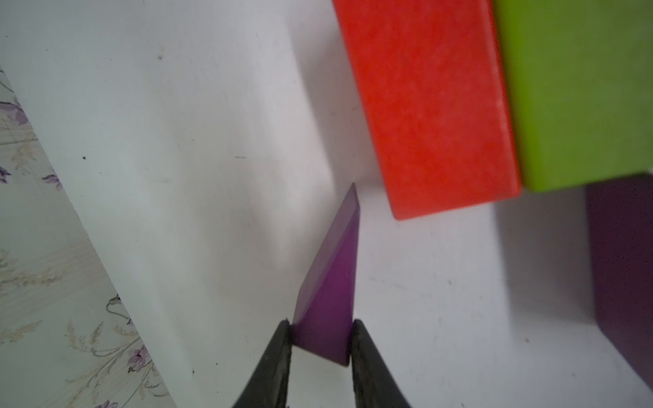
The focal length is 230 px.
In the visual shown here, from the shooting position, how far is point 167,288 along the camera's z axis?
17.2 centimetres

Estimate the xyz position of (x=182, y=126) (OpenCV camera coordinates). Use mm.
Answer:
(-73, -36, 118)

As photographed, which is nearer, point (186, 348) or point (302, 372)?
point (302, 372)

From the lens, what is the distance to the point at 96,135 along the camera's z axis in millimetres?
146

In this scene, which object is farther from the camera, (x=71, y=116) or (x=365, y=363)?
(x=71, y=116)

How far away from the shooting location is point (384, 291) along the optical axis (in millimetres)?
106

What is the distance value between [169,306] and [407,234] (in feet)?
0.615

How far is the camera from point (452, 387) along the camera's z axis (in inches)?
4.30

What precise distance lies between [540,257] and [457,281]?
2.8cm

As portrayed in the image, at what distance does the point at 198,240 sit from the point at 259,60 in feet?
0.340

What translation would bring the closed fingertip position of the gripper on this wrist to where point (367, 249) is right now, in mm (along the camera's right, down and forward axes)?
(20, -30, 7)

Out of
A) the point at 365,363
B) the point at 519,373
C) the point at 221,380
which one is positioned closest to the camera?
the point at 365,363

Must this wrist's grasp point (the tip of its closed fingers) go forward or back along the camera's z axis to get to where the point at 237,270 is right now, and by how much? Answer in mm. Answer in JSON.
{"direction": "forward", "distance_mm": 42}

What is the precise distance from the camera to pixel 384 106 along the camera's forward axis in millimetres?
56

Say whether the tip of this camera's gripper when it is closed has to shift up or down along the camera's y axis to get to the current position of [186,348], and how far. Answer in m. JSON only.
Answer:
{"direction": "down", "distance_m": 0.065}

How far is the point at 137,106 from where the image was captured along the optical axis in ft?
0.410

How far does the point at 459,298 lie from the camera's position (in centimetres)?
9.4

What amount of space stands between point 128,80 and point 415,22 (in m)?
0.145

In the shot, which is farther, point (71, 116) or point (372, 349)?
point (71, 116)

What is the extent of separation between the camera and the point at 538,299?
0.084 meters

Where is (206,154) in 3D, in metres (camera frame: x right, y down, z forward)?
(-0.060, -0.022, 0.118)

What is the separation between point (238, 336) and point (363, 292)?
0.101 metres

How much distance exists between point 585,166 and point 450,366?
9.9 cm

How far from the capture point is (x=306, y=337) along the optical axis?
3.31 inches

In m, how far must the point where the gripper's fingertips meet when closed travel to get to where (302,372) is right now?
0.073

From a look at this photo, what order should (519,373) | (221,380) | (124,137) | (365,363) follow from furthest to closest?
1. (221,380)
2. (124,137)
3. (519,373)
4. (365,363)

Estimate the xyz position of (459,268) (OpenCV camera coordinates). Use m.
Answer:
(0.054, 0.025, 0.091)
